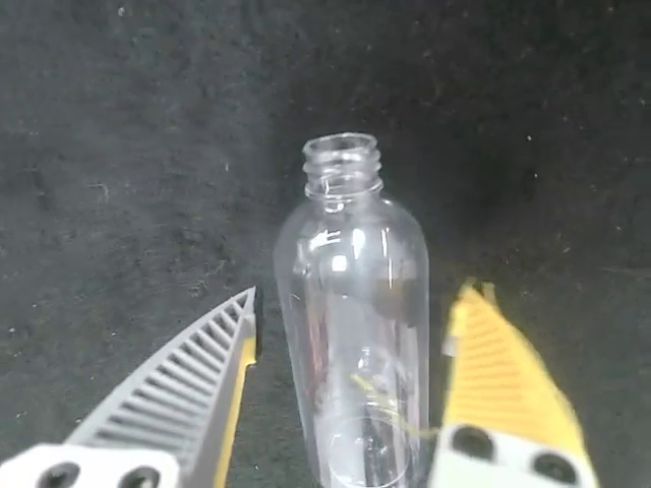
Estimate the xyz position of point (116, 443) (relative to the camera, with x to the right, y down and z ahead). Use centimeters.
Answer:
(-3.3, 3.5, 7.8)

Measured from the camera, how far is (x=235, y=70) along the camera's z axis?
0.128 metres

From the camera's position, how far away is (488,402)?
0.287 feet

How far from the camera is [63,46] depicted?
125 mm

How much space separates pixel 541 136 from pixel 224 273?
0.105 m

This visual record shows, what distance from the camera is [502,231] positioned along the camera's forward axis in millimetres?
147

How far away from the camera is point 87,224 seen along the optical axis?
14.4cm

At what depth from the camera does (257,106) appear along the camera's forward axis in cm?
13.2

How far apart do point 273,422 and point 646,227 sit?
146 mm

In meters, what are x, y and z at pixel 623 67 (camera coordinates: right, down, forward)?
(0.085, -0.047, 0.127)

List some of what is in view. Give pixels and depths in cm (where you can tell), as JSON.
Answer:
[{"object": "uncapped bottle", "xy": [351, 305]}, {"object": "black table", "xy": [102, 153], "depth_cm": 13.6}]

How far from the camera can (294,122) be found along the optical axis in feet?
0.436

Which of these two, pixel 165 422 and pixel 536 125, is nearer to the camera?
pixel 165 422

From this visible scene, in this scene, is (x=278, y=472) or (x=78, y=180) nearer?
(x=78, y=180)

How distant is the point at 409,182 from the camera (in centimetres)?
14.0

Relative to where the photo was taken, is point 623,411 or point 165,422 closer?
point 165,422

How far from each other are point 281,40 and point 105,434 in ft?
0.333

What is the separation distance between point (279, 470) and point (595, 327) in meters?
0.132
